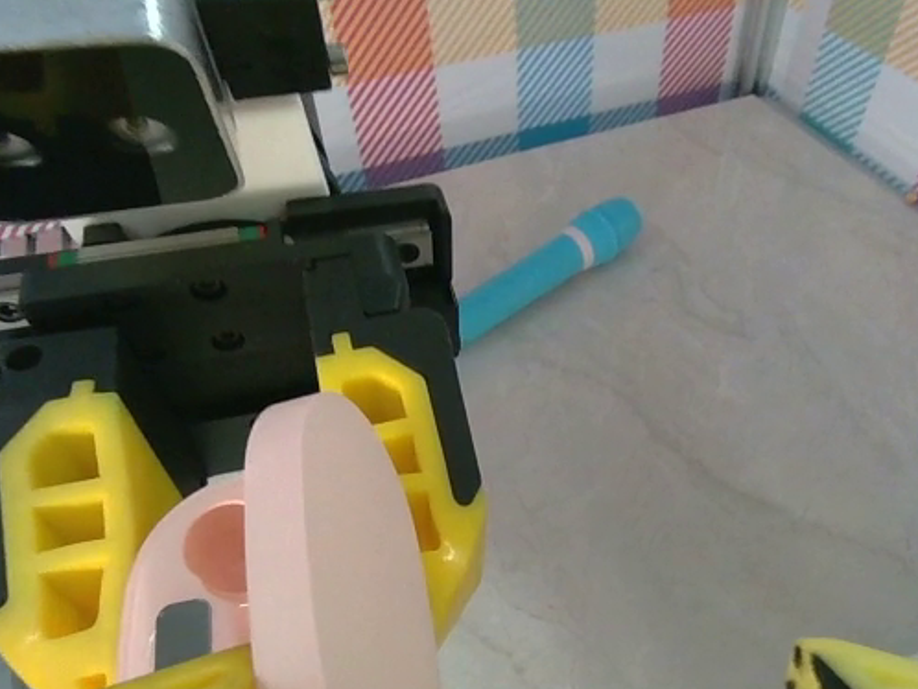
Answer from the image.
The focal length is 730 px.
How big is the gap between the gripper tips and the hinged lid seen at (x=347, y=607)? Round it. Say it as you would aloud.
one inch
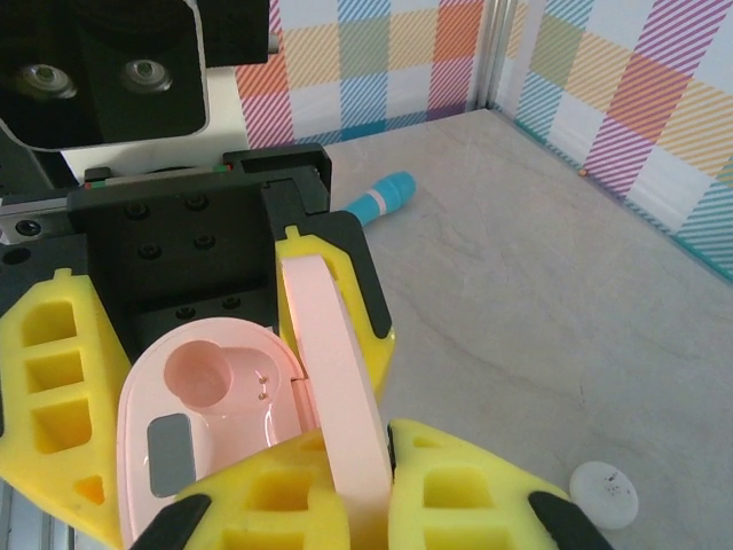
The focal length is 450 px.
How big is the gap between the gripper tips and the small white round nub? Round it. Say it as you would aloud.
fourteen inches
